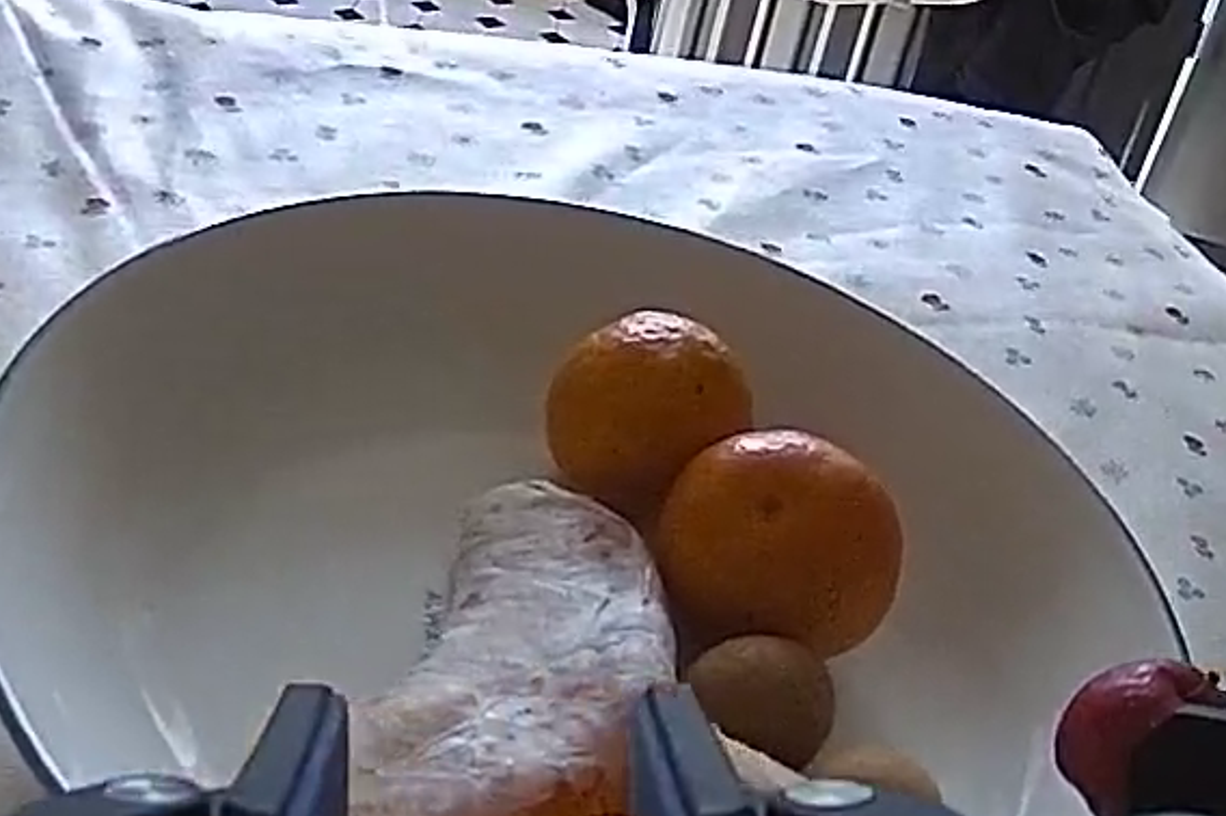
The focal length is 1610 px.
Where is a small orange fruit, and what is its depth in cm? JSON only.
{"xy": [775, 534], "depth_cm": 27.0}
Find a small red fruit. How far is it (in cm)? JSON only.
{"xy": [1099, 728], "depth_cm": 19.5}
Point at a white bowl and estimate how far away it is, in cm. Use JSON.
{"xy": [223, 473], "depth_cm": 28.5}
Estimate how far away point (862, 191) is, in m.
0.476
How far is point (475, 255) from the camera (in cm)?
33.1
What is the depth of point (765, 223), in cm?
44.4
